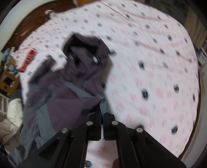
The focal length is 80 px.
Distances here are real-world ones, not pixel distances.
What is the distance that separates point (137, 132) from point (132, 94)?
0.183 m

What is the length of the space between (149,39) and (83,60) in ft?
1.352

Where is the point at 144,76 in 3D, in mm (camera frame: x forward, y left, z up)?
(253, -153, 37)

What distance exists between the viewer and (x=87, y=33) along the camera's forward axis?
44.6 cm

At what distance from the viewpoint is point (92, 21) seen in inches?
20.58

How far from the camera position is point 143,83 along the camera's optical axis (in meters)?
0.242

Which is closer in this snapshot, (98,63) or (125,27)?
(98,63)

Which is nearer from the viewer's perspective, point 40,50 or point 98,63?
point 98,63

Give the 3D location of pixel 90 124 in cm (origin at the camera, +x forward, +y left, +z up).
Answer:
(7.4, 1.1, -3.9)

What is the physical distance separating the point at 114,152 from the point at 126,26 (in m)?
0.691

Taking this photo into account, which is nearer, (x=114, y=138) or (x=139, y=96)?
(x=114, y=138)

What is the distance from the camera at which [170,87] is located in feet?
0.694

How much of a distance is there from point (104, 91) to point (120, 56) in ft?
0.529

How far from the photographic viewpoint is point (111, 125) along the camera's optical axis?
0.074 meters

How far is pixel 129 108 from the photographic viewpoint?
214 millimetres

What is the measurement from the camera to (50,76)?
0.873 ft

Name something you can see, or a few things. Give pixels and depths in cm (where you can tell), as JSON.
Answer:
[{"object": "bedspread", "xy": [148, 62], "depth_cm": 27.8}, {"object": "jacket", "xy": [67, 102]}, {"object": "red packet", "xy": [27, 59]}, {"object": "hood", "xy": [84, 49], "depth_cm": 22.3}, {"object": "wooden stool", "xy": [7, 80]}]

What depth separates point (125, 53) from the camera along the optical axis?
1.014ft
